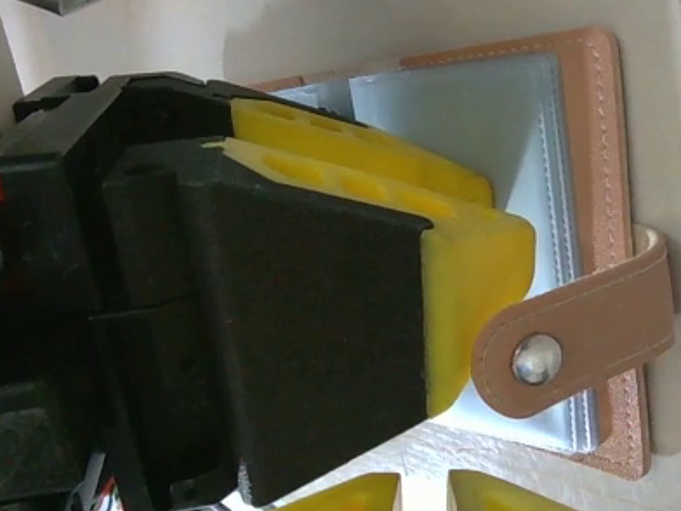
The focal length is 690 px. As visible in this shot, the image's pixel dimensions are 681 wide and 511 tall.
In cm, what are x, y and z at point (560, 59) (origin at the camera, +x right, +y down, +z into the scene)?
(4.6, -4.1, 13.7)

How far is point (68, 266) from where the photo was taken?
4.10 inches

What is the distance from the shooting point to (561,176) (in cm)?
14.0

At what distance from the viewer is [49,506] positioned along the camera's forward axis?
0.349 feet

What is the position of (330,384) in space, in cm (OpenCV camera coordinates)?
(-0.1, 2.1, 11.1)

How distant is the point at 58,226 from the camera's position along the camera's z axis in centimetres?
10.2

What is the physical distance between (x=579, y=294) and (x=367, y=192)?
4.2 cm

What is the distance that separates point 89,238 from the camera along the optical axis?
10.5cm

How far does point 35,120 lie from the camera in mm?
130

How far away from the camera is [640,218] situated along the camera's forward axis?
0.136m

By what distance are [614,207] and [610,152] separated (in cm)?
1.2

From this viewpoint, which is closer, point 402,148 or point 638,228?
point 638,228

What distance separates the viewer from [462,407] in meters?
0.190

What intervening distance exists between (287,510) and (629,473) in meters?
0.109

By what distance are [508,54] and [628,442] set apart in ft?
0.305

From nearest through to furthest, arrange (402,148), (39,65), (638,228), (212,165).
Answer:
1. (212,165)
2. (638,228)
3. (402,148)
4. (39,65)

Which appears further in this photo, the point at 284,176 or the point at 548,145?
the point at 548,145

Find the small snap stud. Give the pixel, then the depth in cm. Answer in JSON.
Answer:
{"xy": [530, 355], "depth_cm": 11.6}
